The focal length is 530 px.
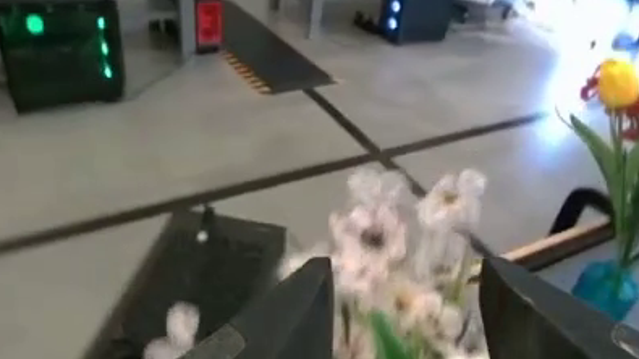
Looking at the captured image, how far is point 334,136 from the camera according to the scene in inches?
102.02

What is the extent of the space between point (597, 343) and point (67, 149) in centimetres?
244.4

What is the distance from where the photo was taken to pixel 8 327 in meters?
1.516

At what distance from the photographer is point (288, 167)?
2.333 m

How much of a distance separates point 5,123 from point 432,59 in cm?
255.1

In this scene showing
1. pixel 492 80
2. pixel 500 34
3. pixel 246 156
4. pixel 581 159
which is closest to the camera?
pixel 246 156

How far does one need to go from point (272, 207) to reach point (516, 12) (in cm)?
364.7

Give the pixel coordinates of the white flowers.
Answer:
[402,246]

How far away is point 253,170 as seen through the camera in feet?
7.479

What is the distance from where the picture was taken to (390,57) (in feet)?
11.618

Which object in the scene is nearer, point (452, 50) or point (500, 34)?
point (452, 50)

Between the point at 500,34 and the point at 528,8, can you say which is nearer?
the point at 500,34

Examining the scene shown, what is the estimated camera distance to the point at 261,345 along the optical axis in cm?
6.8

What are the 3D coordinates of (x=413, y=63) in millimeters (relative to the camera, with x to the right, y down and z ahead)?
(632, -773, 3490)

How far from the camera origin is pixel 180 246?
103.5 centimetres

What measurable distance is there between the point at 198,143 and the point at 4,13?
2.969 ft

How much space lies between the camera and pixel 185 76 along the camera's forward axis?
292.0cm

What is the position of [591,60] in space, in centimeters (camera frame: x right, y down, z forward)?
(215.6, -94.5, 401.1)
